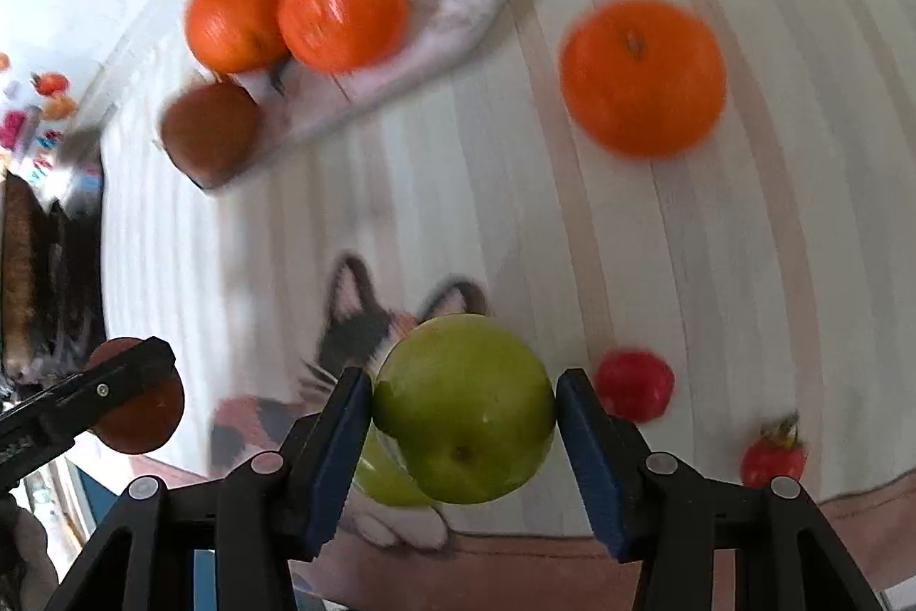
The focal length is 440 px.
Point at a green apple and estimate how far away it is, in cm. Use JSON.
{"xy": [463, 399], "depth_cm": 9.9}
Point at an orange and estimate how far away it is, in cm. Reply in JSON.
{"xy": [641, 65], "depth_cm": 12.0}
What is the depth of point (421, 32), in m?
0.203
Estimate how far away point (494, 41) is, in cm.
19.4
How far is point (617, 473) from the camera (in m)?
0.071
